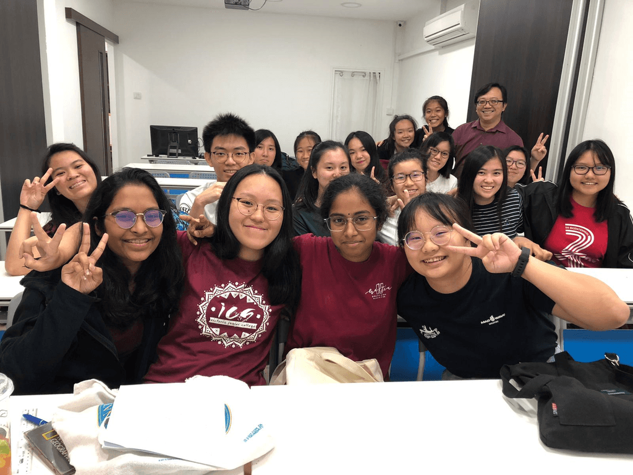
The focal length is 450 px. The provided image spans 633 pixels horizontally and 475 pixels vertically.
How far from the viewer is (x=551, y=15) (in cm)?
390

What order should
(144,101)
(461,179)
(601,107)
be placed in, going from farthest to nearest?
(144,101) → (601,107) → (461,179)

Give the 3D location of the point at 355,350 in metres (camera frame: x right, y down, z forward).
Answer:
(0.15, 0.42, 1.67)

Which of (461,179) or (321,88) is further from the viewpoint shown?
(321,88)

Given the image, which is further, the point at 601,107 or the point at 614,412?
the point at 601,107

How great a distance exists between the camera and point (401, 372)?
2094 millimetres

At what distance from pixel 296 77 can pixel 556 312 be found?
8.59 metres

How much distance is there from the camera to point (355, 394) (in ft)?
4.09

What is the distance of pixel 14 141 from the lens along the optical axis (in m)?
4.22

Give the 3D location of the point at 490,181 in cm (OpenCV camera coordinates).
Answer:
(101, -32, 259)

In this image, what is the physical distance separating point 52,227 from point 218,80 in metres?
7.53

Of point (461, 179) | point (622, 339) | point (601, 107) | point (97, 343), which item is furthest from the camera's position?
point (601, 107)

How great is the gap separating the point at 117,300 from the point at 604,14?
13.2 feet

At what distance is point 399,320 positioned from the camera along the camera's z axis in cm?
201

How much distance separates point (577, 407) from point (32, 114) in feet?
17.1

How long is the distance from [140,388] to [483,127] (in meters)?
3.74

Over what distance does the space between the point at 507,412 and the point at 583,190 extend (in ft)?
6.03

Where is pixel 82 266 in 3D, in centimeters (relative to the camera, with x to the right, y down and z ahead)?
(-67, 8, 129)

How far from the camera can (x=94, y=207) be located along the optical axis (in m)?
1.51

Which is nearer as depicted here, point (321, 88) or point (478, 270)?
point (478, 270)

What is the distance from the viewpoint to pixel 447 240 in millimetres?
1469

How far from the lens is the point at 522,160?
10.9 ft

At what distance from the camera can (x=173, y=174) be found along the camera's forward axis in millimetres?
5633
